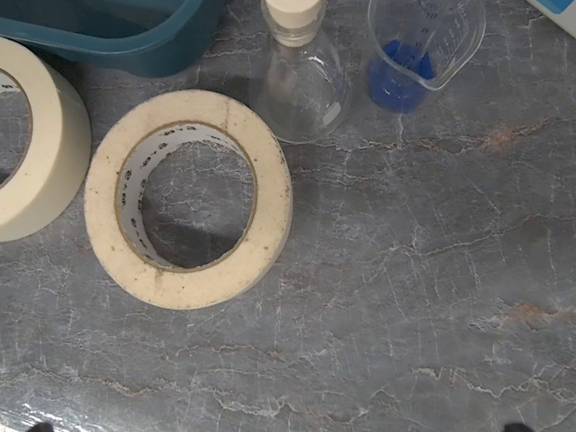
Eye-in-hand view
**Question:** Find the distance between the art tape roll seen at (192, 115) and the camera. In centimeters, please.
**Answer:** Looks like 25.9 centimeters.

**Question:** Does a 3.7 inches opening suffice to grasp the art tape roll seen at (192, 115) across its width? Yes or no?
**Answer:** no

